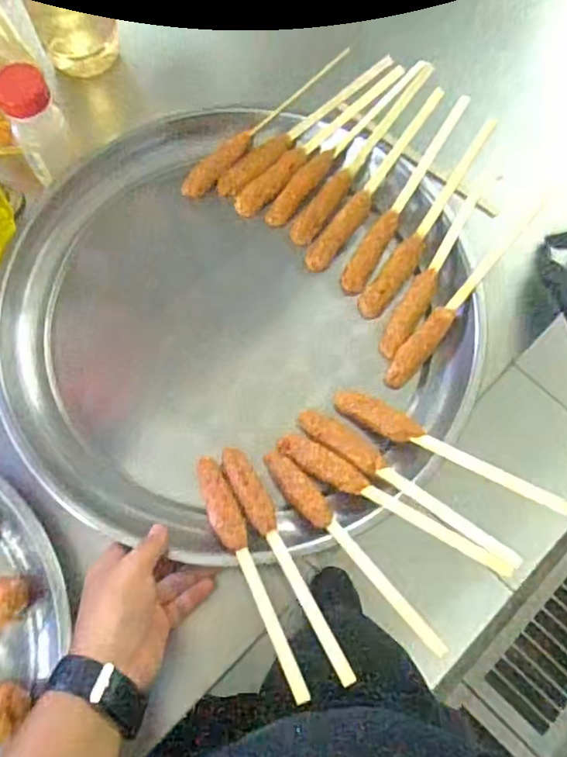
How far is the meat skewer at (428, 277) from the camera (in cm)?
57.2
